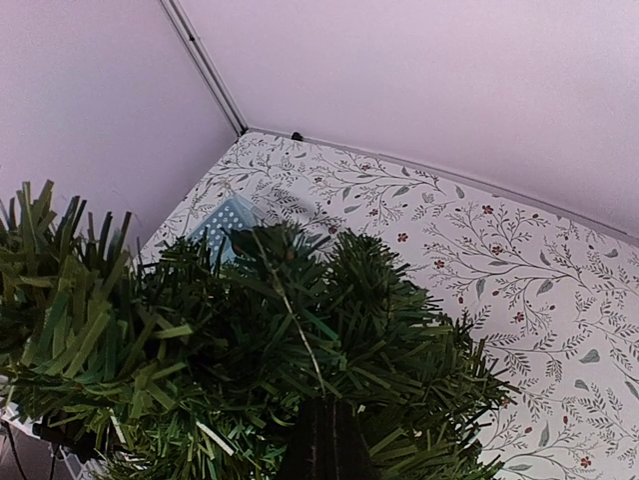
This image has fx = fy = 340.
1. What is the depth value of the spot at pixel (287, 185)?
about 25.9 in
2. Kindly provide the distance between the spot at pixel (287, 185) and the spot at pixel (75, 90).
about 19.1 in
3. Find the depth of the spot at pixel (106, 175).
about 24.9 in
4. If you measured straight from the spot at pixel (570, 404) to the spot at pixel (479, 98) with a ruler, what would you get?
about 16.8 in
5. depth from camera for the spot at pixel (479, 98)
about 16.7 in
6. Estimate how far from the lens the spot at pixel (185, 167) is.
about 31.4 in
